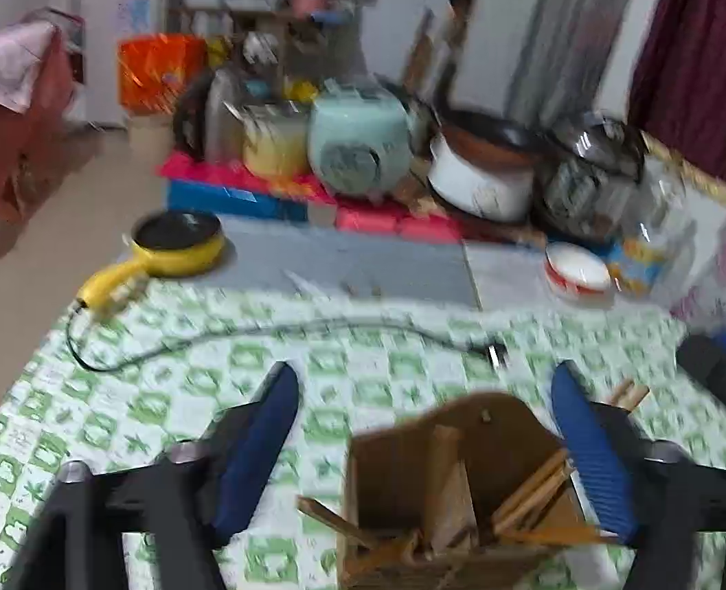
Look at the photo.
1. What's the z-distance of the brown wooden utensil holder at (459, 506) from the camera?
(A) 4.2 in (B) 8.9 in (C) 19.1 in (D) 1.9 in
B
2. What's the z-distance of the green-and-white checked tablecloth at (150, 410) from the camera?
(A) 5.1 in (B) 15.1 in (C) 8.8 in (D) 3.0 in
B
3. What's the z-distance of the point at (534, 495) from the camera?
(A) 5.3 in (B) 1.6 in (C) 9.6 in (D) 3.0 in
C
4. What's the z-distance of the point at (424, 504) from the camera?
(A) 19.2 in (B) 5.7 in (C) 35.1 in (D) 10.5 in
D
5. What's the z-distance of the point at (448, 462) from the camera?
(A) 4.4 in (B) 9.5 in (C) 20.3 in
B
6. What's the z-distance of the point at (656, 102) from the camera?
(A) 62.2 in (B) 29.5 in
B
